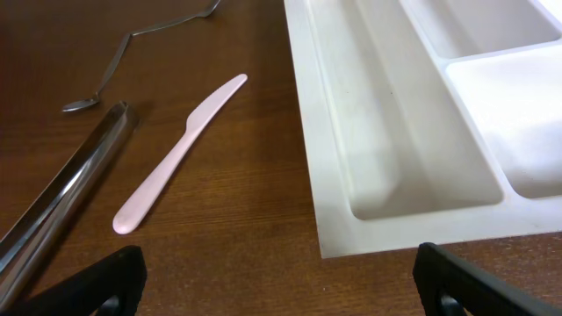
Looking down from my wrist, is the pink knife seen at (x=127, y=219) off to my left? yes
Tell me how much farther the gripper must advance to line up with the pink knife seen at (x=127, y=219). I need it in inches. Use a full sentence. Counting only the direction the gripper points, the pink knife seen at (x=127, y=219) is ahead of the jaw tips by 4.0 in.
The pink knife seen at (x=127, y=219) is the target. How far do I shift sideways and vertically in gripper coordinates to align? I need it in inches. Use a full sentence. To line the gripper up with the pink knife seen at (x=127, y=219) in its own frame, it should move 4.6 in to the left and 2.5 in down.
